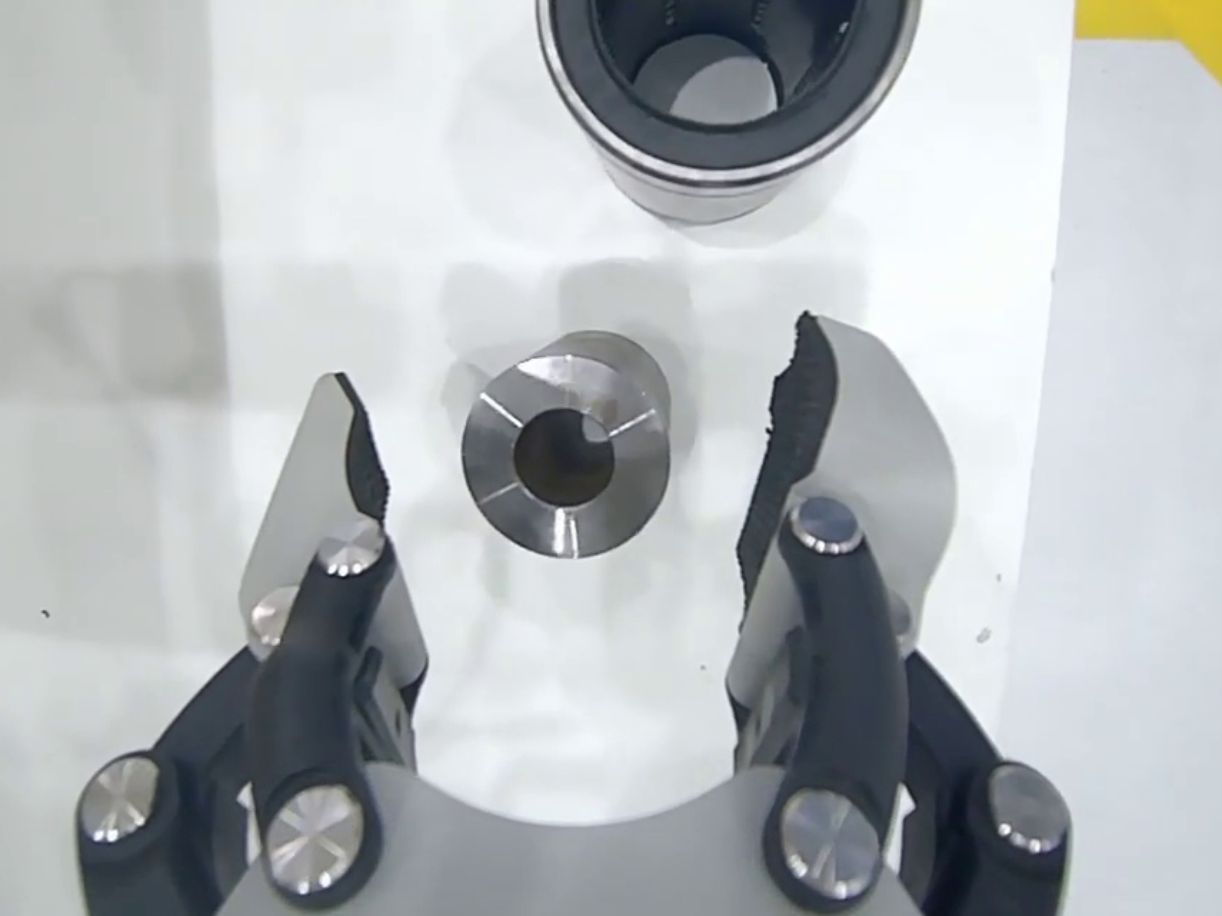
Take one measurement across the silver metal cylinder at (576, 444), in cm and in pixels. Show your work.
Real size ≈ 3.6 cm
Endpoints: (462, 444), (669, 444)
Size in pixels = 669 - 462 = 207 px
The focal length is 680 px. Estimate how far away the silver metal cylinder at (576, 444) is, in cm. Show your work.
Depth = focal length · real size / size in pixels = 680 · 3.6 / 207 = 11.8 cm
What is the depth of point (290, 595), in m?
0.085
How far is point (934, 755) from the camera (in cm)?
7.3
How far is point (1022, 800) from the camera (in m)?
0.069
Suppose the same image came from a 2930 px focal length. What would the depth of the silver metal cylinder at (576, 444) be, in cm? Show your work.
Depth = focal length · real size / size in pixels = 2930 · 3.6 / 207 = 51.0 cm
